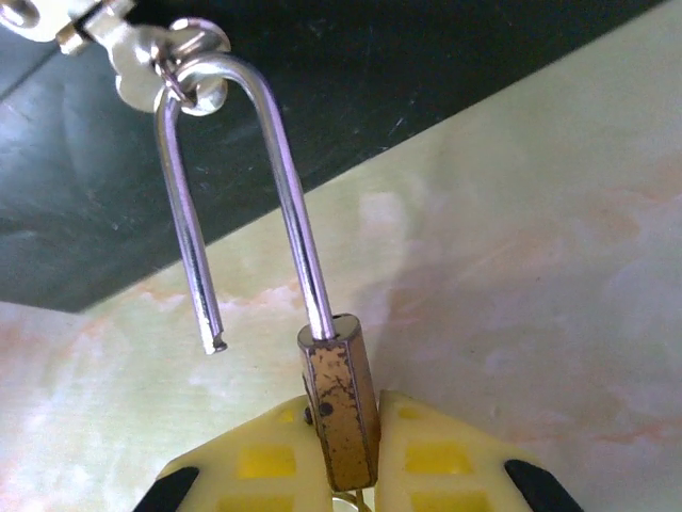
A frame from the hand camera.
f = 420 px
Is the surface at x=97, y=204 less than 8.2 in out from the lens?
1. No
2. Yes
2.
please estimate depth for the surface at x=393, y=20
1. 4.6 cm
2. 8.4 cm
2.
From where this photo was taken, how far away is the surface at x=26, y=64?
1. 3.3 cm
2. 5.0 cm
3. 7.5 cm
3.
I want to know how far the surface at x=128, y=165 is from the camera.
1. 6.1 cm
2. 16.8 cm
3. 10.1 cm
3.
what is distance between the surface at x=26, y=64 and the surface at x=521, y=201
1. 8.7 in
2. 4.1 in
2.
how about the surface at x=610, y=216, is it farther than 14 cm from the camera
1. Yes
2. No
2.
